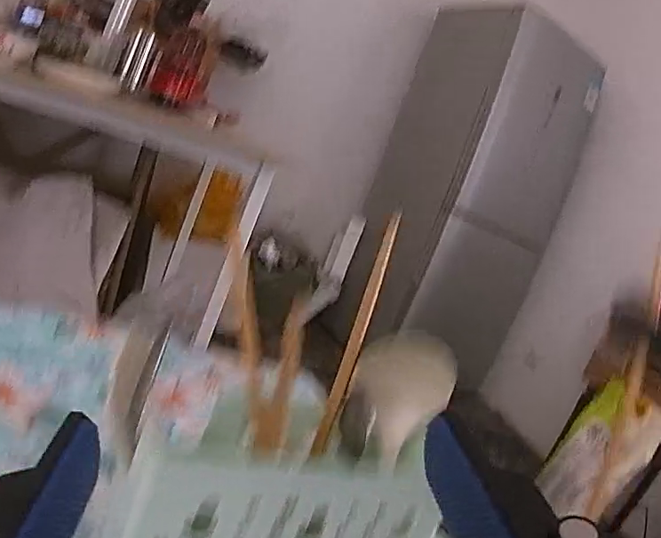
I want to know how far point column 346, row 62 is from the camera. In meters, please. 2.26 meters.
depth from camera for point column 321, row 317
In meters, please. 2.49 meters.
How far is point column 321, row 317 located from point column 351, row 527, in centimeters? 224 centimeters.
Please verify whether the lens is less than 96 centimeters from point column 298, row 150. No.
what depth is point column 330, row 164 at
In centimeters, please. 237 centimeters.
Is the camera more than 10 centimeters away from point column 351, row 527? Yes.
